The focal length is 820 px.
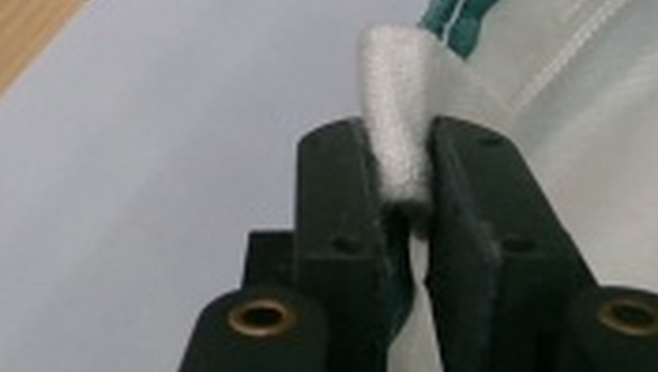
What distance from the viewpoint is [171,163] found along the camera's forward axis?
0.860 ft

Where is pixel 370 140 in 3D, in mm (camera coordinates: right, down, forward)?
(6, -7, 118)

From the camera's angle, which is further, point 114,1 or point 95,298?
point 114,1

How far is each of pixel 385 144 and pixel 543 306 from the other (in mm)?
42

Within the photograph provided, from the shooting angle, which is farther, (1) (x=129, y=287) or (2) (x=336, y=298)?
(1) (x=129, y=287)

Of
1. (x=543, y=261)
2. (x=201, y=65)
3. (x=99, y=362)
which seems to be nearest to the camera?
(x=543, y=261)

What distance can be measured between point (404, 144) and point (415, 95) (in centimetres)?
1.0

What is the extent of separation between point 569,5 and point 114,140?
0.172m

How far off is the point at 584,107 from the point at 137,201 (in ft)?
0.491

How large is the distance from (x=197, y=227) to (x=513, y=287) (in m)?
0.183

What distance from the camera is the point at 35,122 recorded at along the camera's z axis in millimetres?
281

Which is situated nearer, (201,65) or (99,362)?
(99,362)

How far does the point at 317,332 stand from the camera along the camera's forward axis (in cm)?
7.2

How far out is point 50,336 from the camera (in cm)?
24.6

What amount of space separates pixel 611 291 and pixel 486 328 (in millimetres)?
12

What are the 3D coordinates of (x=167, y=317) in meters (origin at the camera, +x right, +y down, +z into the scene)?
(-0.047, 0.038, 0.241)

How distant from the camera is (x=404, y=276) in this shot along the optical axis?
0.368ft

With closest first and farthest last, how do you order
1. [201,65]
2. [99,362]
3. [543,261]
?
[543,261]
[99,362]
[201,65]

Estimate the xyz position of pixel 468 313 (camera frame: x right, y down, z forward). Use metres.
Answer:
(0.014, 0.013, 0.086)

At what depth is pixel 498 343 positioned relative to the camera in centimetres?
8.0

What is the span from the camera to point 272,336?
0.071m

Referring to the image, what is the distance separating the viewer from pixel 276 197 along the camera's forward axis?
0.250 meters

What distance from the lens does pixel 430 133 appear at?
0.118 meters
